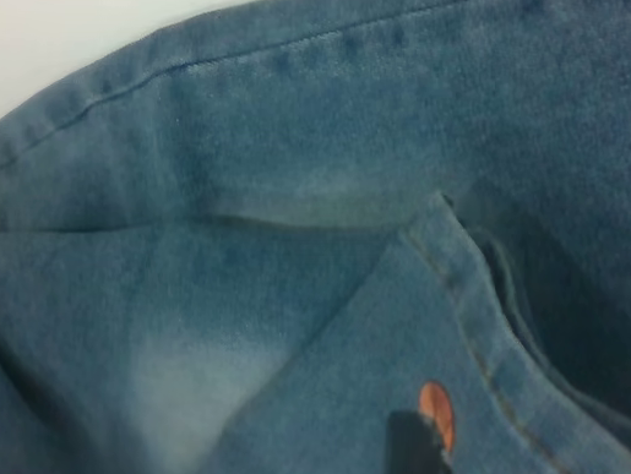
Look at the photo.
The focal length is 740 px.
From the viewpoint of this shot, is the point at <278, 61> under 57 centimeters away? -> Yes
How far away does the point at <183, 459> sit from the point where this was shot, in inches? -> 11.7 inches
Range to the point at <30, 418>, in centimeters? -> 33.4 centimeters
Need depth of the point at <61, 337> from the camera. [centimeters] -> 32.5 centimeters
